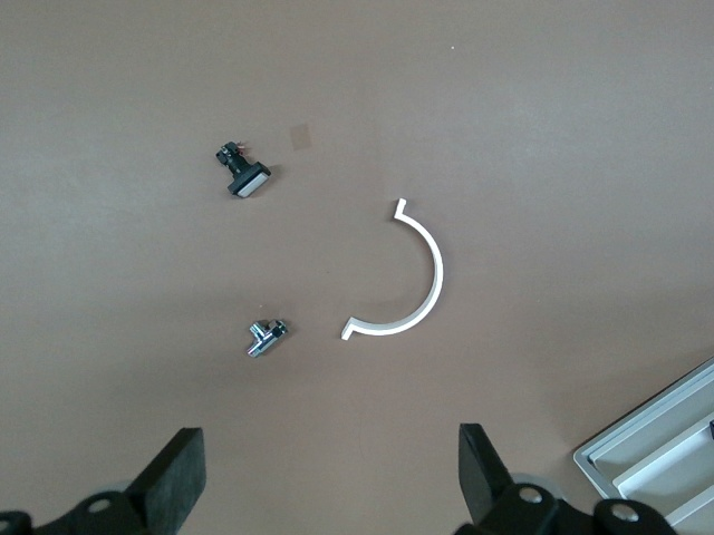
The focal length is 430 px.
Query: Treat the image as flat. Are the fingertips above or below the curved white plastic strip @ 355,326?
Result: The fingertips appear below the curved white plastic strip @ 355,326 in the image.
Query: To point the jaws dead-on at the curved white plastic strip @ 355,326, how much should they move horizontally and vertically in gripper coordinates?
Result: It's 0.3 cm right and 4.1 cm down in the gripper's frame.
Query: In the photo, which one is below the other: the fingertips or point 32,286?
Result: The fingertips appear below point 32,286 in the photo.
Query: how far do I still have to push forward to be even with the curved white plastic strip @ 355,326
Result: 38.9 cm in the pointing direction.
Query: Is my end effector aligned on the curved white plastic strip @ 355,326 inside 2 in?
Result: yes
